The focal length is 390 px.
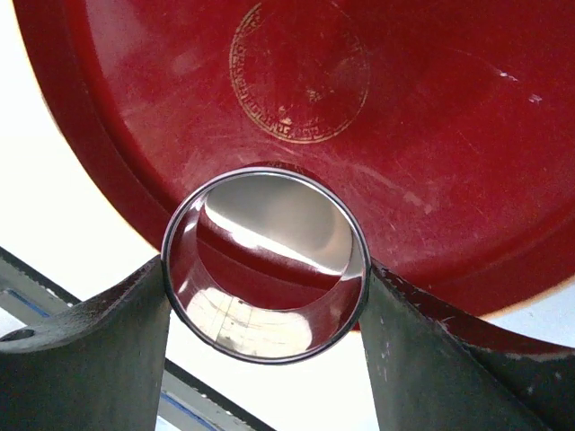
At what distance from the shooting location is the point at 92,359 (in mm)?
69

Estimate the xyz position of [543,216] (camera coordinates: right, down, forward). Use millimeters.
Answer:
(117, 1, 182)

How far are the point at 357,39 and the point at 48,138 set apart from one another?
0.783 feet

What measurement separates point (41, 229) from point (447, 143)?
35.7 centimetres

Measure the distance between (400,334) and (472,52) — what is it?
121 mm

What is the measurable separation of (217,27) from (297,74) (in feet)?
0.149

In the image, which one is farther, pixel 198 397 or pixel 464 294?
pixel 198 397

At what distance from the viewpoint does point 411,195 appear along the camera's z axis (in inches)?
7.88

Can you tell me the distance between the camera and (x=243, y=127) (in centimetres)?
21.3

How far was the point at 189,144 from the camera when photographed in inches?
9.16

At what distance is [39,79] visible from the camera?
213 millimetres

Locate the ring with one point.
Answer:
(269, 202)

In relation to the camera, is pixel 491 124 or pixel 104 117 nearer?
pixel 491 124

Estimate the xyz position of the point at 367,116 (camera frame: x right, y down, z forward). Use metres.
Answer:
(0.037, -0.047, 0.185)

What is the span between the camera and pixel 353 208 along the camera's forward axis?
21.7 cm

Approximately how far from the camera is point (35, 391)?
0.053 m

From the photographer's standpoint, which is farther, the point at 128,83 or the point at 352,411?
the point at 352,411

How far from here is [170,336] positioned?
0.380m
